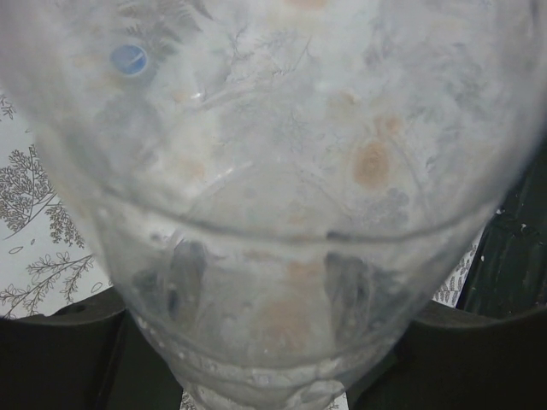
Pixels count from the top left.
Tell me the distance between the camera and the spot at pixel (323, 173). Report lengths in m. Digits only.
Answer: 0.248
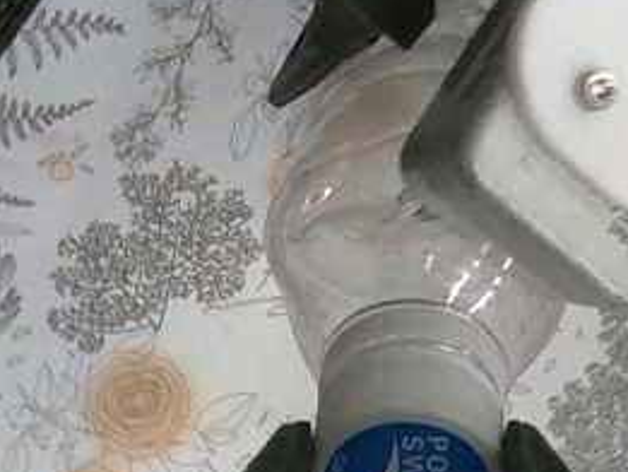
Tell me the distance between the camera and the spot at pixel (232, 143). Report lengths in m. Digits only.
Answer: 0.373
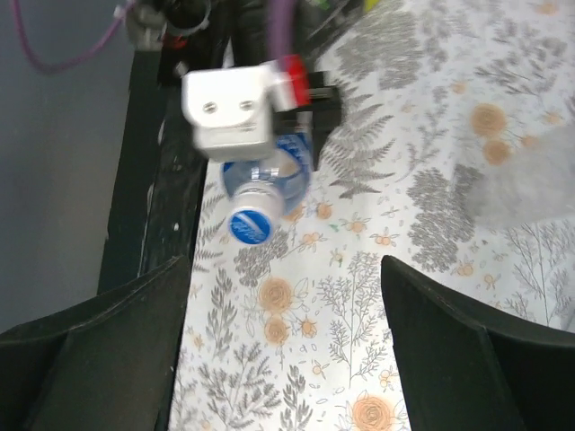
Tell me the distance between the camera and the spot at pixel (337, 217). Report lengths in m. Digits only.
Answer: 0.425
